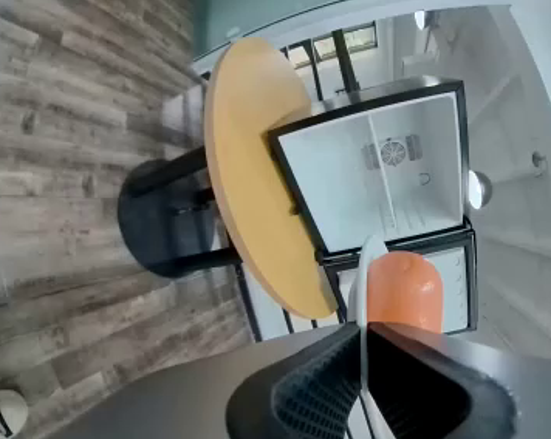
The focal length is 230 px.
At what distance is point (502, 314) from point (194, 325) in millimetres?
4857

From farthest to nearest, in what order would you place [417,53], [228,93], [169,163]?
[417,53] → [169,163] → [228,93]

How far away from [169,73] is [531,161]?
3.695 m

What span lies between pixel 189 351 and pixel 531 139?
3.740 meters

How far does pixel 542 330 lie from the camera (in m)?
1.872

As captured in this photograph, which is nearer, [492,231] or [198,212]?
[198,212]

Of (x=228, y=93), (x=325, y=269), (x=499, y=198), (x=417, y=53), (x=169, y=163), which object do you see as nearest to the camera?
(x=228, y=93)

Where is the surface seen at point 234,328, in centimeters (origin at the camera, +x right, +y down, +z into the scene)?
(-26.4, 63.3, 137.8)

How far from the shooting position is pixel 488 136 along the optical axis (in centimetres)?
245.3

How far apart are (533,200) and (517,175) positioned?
1.443 feet

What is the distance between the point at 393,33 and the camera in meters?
3.058

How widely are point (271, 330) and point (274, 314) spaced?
106 mm

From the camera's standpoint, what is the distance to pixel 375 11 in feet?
3.250

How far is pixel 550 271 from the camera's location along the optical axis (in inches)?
70.93

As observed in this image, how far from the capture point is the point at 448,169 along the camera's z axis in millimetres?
515

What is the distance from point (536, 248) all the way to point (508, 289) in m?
1.136

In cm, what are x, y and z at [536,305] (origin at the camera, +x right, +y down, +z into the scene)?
(389.3, 150.9, 204.1)

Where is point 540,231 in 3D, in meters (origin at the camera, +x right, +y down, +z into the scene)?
(3.602, 0.229, 1.869)

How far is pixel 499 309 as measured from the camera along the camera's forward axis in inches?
112.69

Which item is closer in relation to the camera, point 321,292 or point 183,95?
point 321,292

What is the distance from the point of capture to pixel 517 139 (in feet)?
5.988

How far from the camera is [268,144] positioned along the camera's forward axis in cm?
59.6
